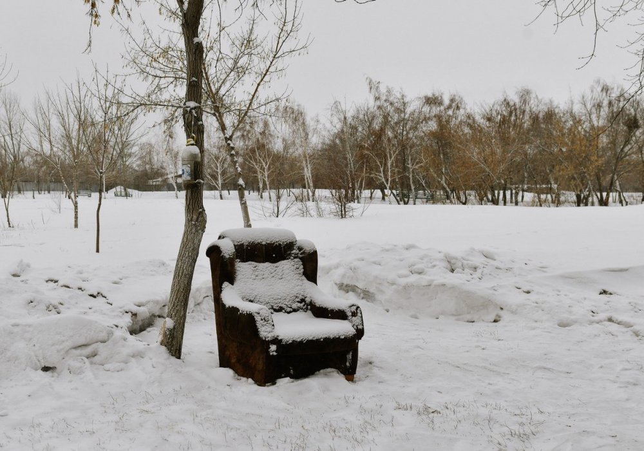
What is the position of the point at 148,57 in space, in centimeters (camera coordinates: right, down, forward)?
(-351, -339, 835)

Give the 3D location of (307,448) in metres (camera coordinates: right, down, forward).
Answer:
(-0.09, 1.40, 2.59)

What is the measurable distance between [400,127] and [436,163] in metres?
4.29

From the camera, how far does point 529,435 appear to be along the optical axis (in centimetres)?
265

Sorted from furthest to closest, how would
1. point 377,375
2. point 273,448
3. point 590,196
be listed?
point 590,196
point 377,375
point 273,448

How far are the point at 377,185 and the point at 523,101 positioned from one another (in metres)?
13.1

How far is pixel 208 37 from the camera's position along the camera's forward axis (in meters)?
9.26

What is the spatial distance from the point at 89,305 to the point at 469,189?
24454 mm

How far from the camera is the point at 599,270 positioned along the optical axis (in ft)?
20.9

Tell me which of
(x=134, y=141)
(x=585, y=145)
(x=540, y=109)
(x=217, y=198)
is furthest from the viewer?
(x=217, y=198)

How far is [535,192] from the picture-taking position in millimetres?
26609

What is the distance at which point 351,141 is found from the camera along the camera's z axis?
33.1 m

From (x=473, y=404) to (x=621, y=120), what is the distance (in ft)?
95.0

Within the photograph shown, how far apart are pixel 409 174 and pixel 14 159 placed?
2409 cm

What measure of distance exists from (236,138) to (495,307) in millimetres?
29390

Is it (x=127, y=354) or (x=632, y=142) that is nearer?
(x=127, y=354)

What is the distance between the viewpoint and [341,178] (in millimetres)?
14867

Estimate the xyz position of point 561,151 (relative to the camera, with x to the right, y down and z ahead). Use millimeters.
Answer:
(13891, -4307, 23906)

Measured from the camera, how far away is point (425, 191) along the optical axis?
106 ft

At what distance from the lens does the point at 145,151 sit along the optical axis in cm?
4603

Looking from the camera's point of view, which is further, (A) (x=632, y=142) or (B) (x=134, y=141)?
(A) (x=632, y=142)

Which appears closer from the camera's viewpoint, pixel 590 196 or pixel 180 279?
pixel 180 279

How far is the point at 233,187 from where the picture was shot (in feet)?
187
